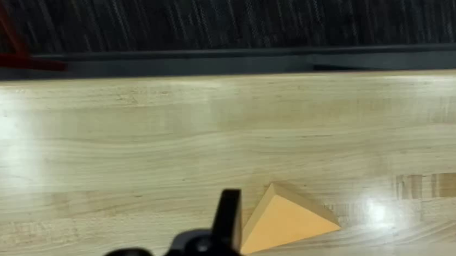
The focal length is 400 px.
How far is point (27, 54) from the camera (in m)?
1.132
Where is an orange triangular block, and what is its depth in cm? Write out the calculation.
Pixel: (289, 219)
Edges: (275, 184), (290, 241)
Span in the image = √((290 − 275)² + (241 − 184)²) = 59 px
Actual span ≈ 5.6 cm
Depth = focal length × actual span / span in the image = 400 × 5.6 / 59 = 38.0 cm
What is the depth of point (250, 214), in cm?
41.3
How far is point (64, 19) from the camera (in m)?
1.258
